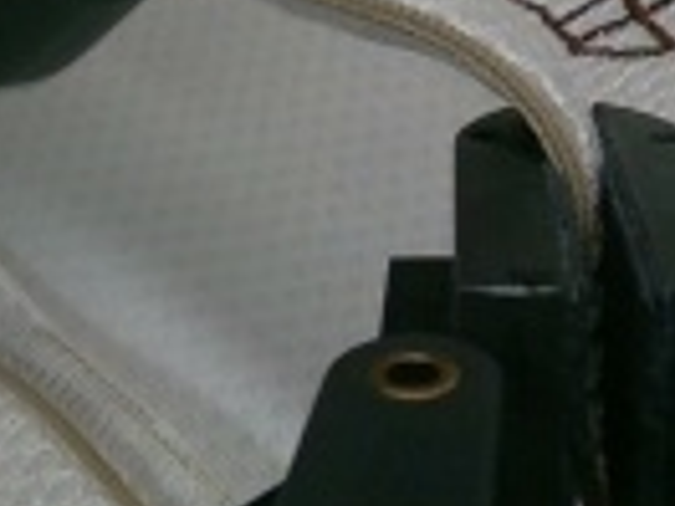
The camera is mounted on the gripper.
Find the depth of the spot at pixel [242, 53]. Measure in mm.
166 millimeters.

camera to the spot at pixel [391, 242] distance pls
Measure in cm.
14.8 centimeters.

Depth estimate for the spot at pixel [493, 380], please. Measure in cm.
6.9 centimeters.

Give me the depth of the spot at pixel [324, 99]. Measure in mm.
162 millimeters.

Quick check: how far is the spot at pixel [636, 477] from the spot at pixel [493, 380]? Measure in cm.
1.9 centimeters.

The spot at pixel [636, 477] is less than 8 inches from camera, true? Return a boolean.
True

